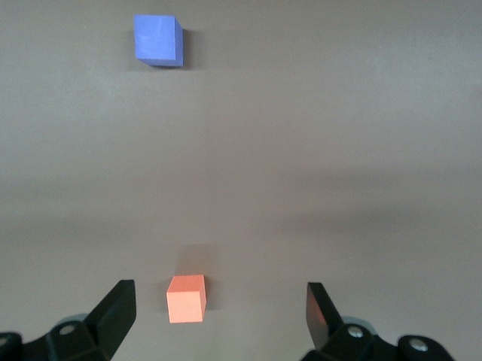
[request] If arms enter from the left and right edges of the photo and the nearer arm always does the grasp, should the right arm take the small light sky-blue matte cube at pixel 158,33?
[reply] no
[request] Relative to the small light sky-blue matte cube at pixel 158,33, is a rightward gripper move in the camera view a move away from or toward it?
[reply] away from
